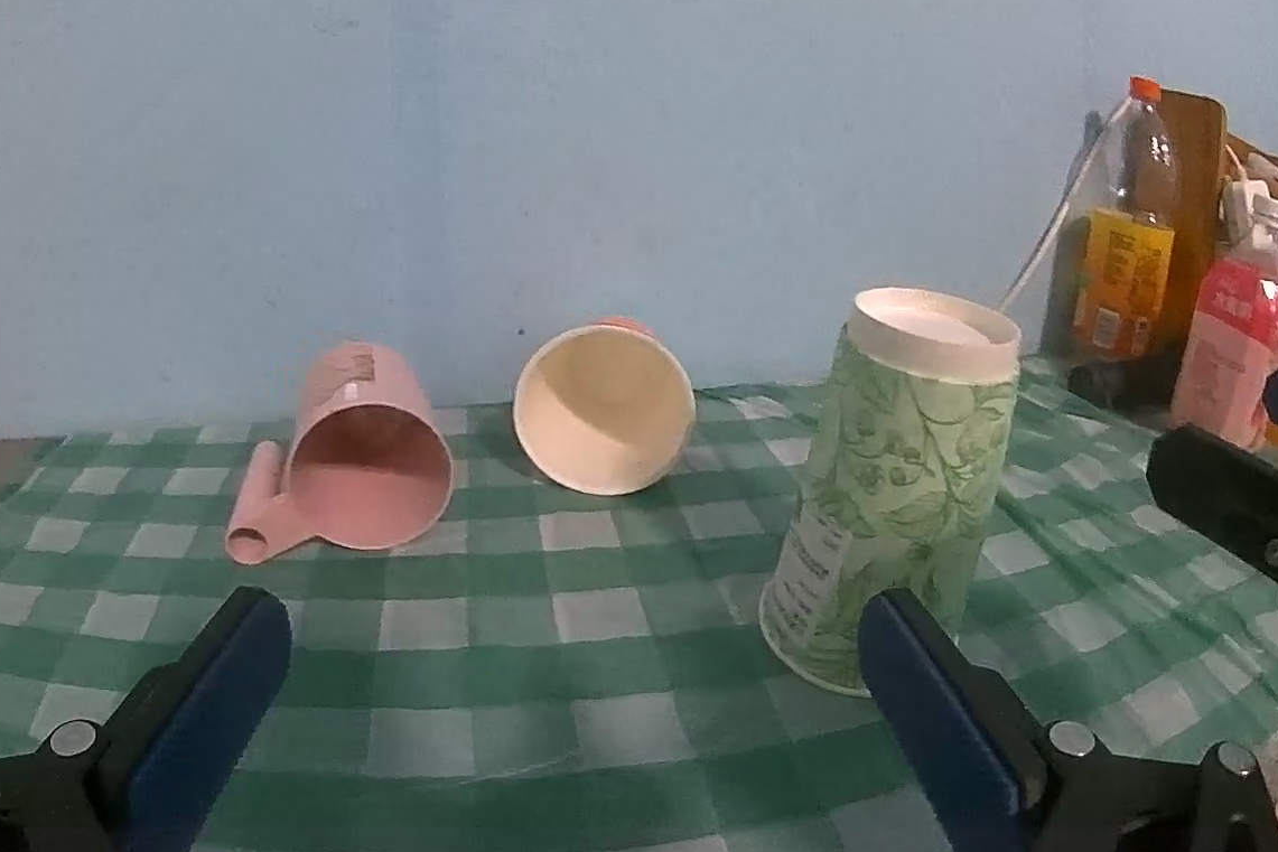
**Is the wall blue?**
Yes, the wall is light blue.

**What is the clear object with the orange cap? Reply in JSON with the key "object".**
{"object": "plastic bottle"}

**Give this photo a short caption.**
Three cups on a checked tablecloth

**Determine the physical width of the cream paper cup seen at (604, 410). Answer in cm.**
9.1 centimeters

